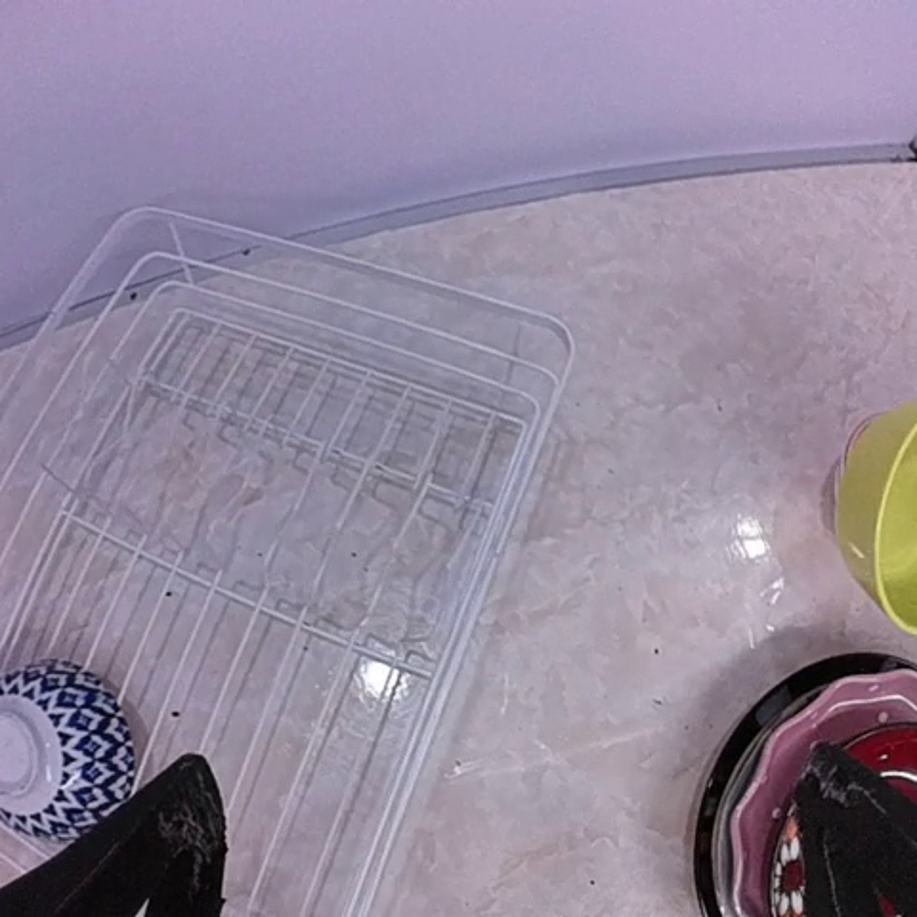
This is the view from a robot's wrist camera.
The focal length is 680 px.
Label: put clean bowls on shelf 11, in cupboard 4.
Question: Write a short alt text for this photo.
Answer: A white wire dish rack sits on a glossy marbled surface with colourful dishes around it.

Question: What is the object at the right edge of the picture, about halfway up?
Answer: A yellow-green cup or bowl

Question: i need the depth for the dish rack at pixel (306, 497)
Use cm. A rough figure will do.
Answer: 43 centimeters.

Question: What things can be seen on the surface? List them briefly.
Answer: Wire rack, patterned bowl, yellow-green container, stacked dishes

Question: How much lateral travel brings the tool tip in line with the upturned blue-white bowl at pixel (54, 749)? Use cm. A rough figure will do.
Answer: Left 24 centimeters.

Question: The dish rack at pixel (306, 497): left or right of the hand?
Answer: Left.

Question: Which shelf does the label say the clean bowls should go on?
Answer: Shelf 11

